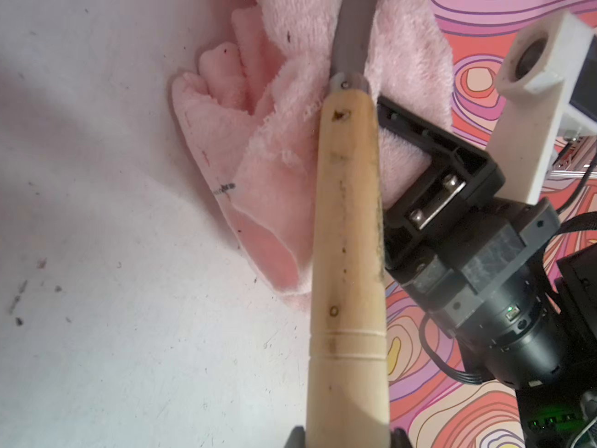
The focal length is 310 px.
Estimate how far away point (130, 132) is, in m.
0.12
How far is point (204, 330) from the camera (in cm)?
17.5
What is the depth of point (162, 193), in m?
0.14
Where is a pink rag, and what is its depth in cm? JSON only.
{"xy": [246, 107], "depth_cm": 14.7}
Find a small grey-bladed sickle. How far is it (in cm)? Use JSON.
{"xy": [356, 29], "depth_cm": 11.4}
